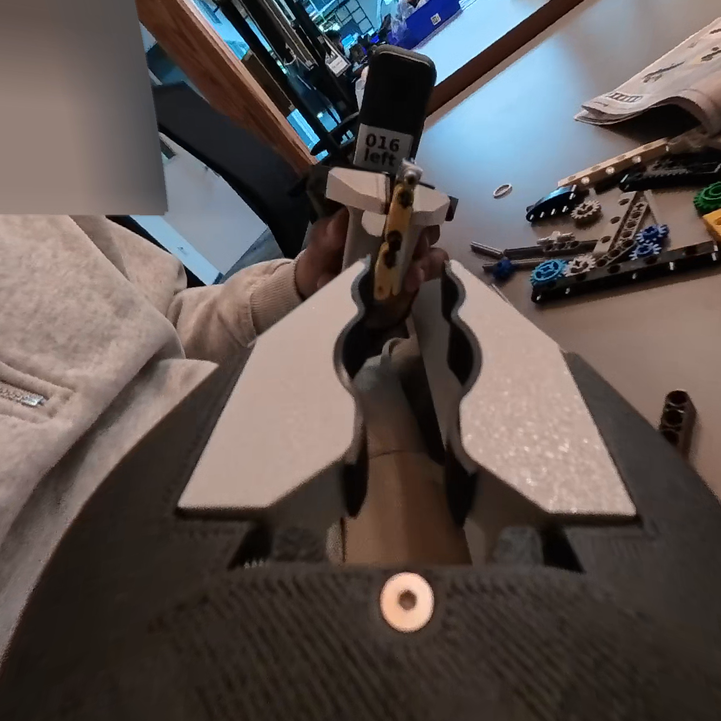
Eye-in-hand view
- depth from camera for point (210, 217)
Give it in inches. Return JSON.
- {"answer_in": 184.7}
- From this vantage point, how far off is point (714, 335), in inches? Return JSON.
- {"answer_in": 6.0}
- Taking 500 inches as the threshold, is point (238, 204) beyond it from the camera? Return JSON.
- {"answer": false}
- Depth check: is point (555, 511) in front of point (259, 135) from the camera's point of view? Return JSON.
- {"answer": true}
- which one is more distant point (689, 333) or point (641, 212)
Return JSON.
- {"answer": "point (641, 212)"}
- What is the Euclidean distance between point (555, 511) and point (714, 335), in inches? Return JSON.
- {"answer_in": 5.5}
